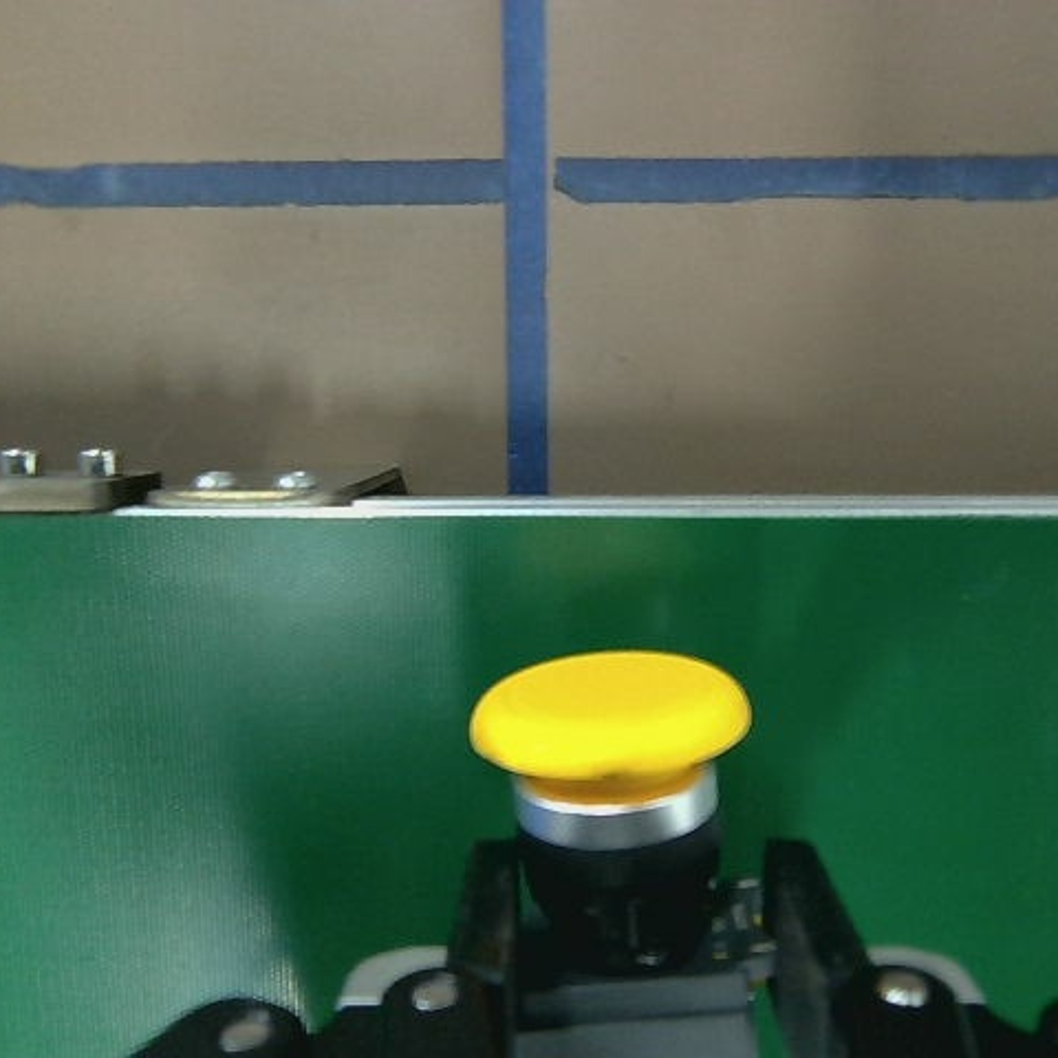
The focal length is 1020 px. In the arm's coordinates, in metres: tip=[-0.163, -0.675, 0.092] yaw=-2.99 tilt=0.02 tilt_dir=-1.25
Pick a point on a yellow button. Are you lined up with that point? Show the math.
Yellow button: at (618, 717)
Where the gripper would land: (656, 899)
Gap right in the image ≈ -0.006 m
Gap up in the image ≈ 0.033 m
Image right, in the arm's axes = (cos(yaw), sin(yaw)) = (cos(-2.99), sin(-2.99)) = (-0.989, -0.151)
Image up, in the arm's axes = (-sin(yaw), cos(yaw)) = (0.151, -0.989)
Move = gap right × image right + gap up × image up = -0.006 × (-0.989, -0.151) + 0.033 × (0.151, -0.989) = (0.011, -0.032) m
New position = tip + move = (-0.163, -0.675) + (0.011, -0.032) = (-0.152, -0.707) m
Length of the move = √(0.011² + (-0.032)²) = 0.034 m
Lined up (within 0.02 m)? 0.034 ≥ 0.02, so no
